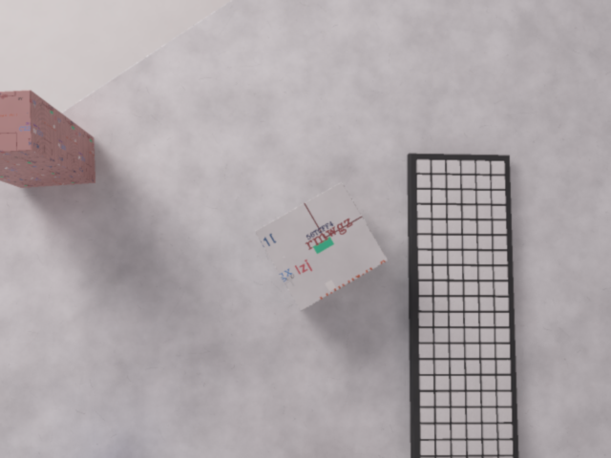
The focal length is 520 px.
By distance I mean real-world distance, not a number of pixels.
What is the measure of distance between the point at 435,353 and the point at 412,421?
86 mm

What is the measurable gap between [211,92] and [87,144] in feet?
0.542

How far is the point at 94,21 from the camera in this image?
1.574 meters

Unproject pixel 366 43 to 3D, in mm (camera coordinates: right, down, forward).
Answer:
(79, -243, 686)

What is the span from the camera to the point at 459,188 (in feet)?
2.164

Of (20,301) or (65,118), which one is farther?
(20,301)

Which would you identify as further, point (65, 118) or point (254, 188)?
point (254, 188)

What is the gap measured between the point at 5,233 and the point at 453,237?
21.75 inches

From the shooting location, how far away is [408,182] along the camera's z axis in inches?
26.18

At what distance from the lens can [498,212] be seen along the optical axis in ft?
2.152

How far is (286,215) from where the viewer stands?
1.930 feet

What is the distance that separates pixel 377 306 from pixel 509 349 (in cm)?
16.7

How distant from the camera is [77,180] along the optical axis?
0.632m

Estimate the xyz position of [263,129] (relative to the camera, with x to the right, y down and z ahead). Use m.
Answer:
(-0.053, -0.127, 0.670)

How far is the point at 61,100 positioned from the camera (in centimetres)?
154.7

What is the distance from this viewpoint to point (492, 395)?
634 mm

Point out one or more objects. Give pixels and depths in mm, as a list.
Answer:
- box [42,144]: 509 mm
- keyboard [461,307]: 643 mm

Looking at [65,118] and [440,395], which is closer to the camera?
[65,118]
